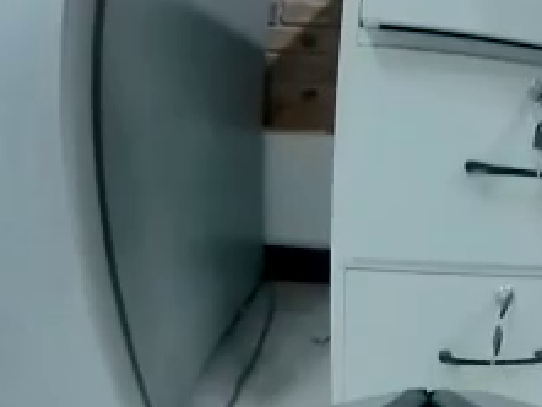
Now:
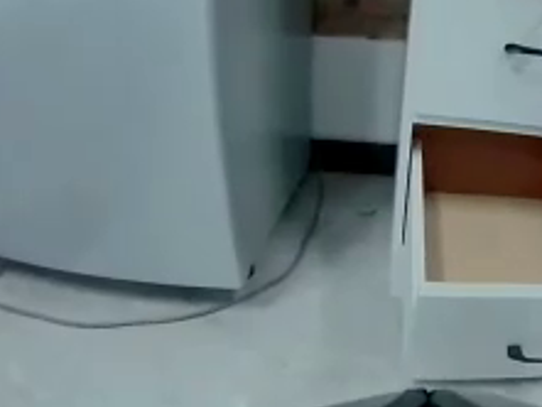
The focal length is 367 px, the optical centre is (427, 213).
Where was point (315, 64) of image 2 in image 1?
[268, 162]
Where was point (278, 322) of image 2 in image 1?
out of view
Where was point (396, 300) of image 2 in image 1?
out of view
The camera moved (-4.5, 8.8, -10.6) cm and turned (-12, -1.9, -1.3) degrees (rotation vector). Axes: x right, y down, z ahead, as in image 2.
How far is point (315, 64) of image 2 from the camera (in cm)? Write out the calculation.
Match in image 1: (268, 162)
Lens distortion: too large to triangulate
Depth by eye ≈ 84.5 cm
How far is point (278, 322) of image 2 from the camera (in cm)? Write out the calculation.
Match in image 1: out of view, so can't triangulate
Depth by eye ≈ 48.1 cm
